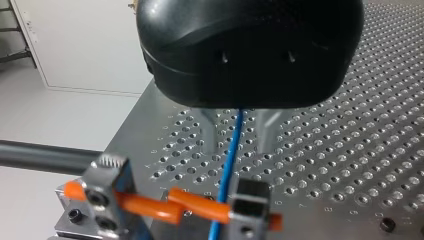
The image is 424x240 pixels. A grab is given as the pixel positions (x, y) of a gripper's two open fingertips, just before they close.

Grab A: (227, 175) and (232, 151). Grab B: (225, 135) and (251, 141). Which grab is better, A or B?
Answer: B

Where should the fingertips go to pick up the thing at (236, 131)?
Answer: [[219, 148], [249, 154]]

